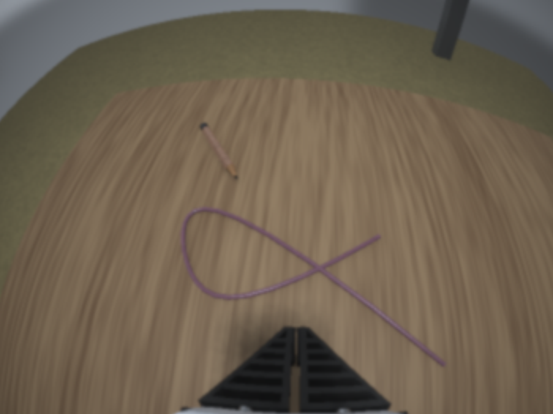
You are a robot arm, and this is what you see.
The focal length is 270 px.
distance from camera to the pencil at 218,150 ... 27 cm.
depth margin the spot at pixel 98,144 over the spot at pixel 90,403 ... 18 cm.
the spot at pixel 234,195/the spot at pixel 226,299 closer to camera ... The spot at pixel 226,299.
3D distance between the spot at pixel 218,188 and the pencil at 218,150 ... 5 cm.
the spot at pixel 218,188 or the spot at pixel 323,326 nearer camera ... The spot at pixel 323,326.
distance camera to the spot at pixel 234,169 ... 26 cm.
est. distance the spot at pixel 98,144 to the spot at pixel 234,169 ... 22 cm.
